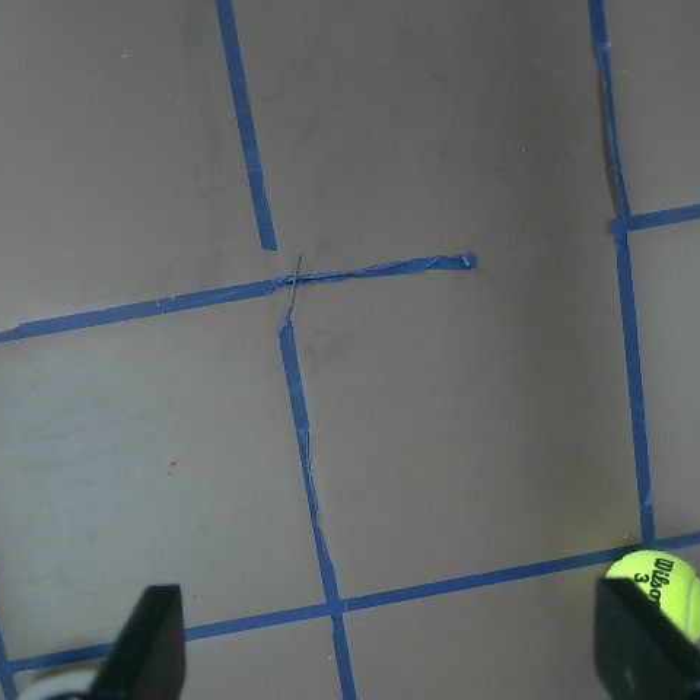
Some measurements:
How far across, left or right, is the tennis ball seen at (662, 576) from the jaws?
20.4 centimeters right

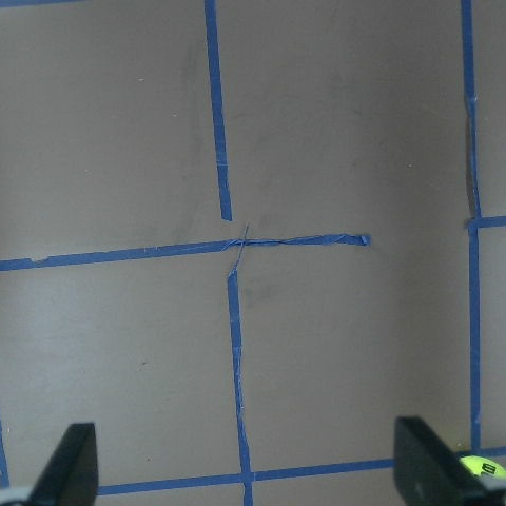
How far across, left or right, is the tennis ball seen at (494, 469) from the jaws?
25.8 centimeters right

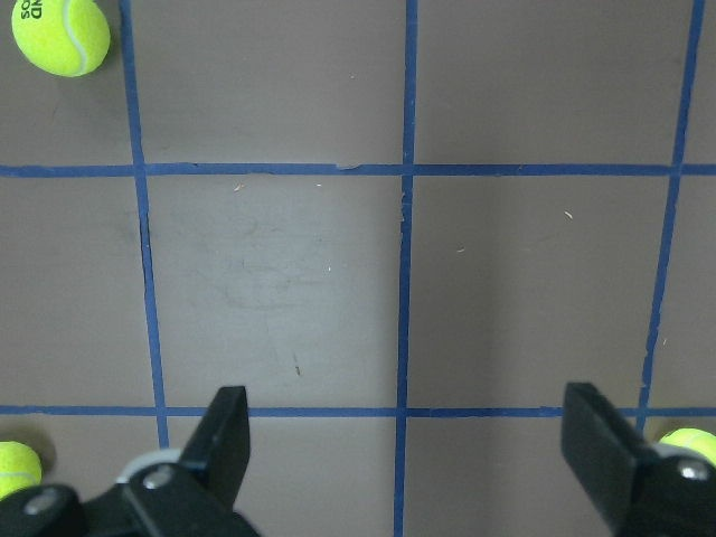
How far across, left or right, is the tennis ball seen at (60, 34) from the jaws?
24.5 centimeters left

